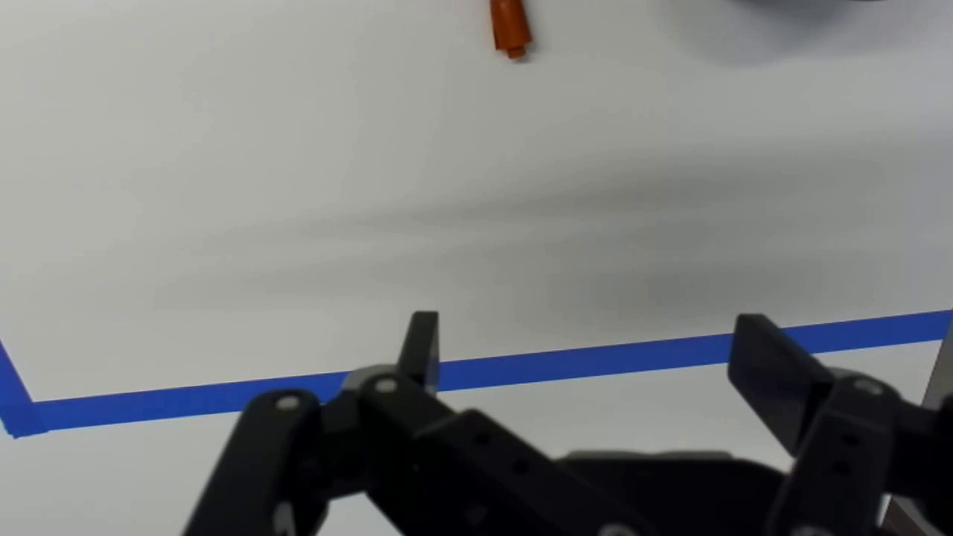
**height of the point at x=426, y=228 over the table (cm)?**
0.0

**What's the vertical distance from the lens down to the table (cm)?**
30.1

